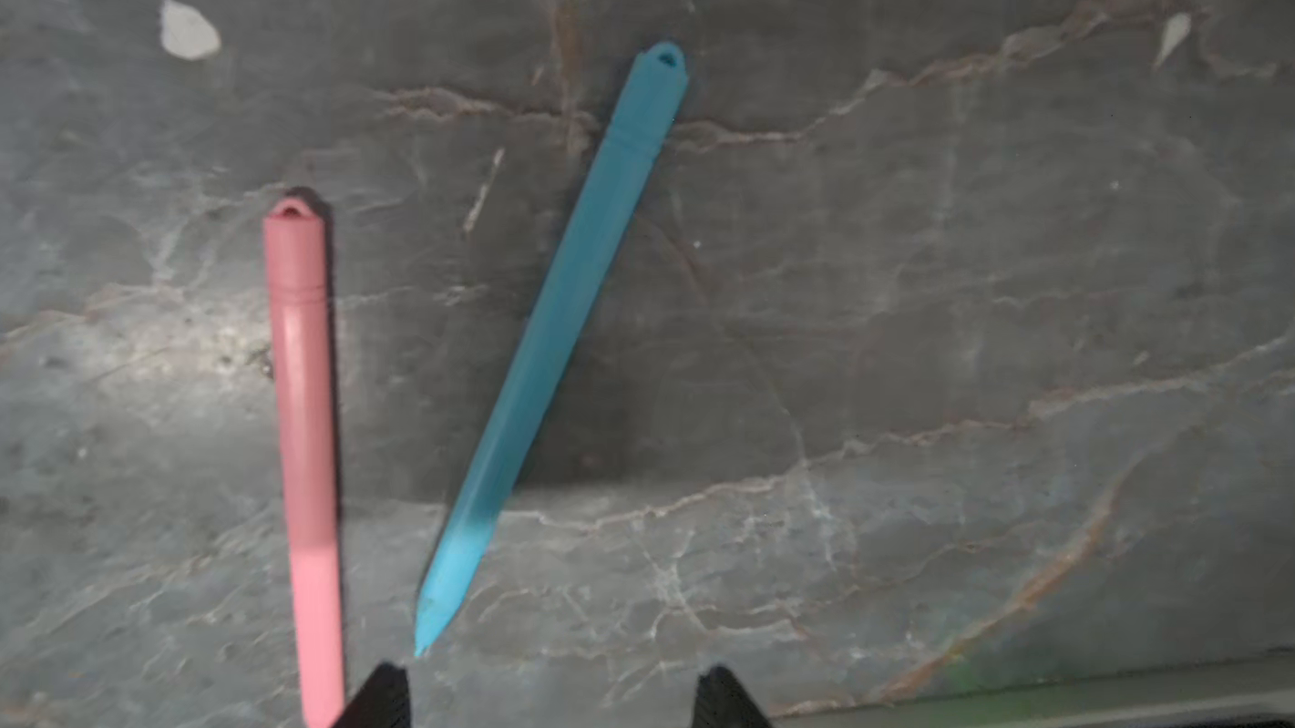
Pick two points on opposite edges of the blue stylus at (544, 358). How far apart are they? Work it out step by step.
True size ≈ 11.9 cm
Edge pixels: (426, 647), (673, 44)
Size in pixels = √((673 − 426)² + (647 − 44)²) = 652 px
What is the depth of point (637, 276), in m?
0.11
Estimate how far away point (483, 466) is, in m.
0.12
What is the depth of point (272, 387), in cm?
10.8
